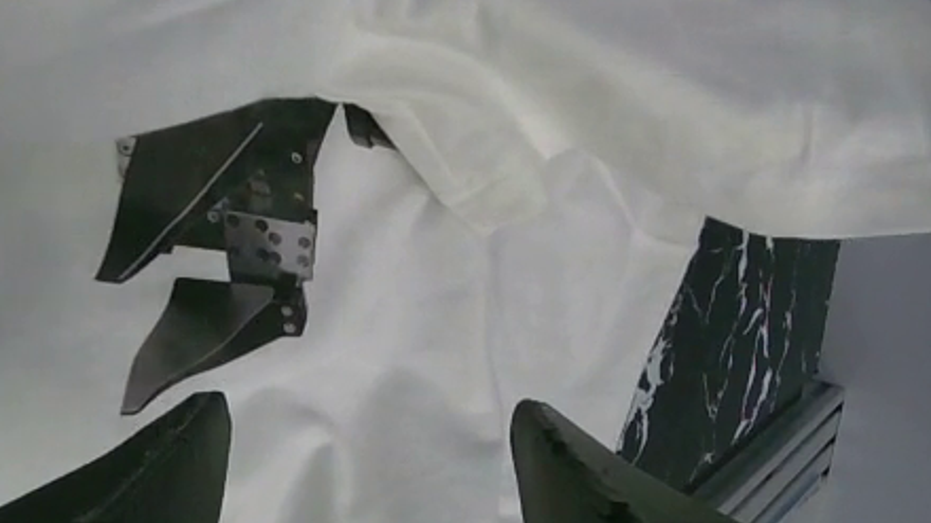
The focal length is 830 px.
### Does the TCP fall short of the white cloth at pixel x=614, y=20 after 200 millimeters along its heading? Answer yes or no.
no

### Is the white cloth at pixel x=614, y=20 on the gripper's line, within 30 millimeters? Answer yes or no.
no

